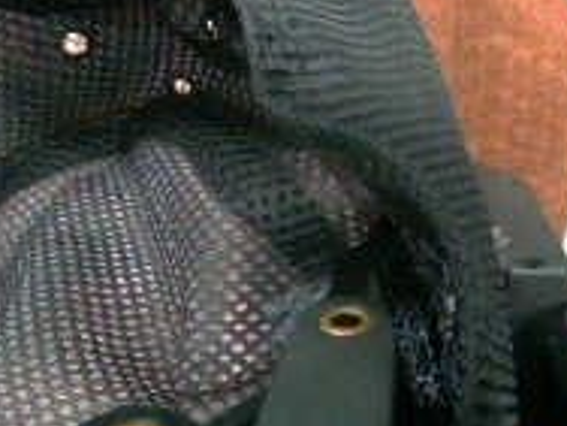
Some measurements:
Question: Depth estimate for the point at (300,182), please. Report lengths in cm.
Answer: 9.8 centimetres

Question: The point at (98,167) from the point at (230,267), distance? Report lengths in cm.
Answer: 4.5 centimetres

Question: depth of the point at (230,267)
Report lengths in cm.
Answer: 10.0 centimetres

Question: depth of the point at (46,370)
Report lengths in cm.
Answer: 10.1 centimetres

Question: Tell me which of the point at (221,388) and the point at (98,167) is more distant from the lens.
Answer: The point at (98,167)

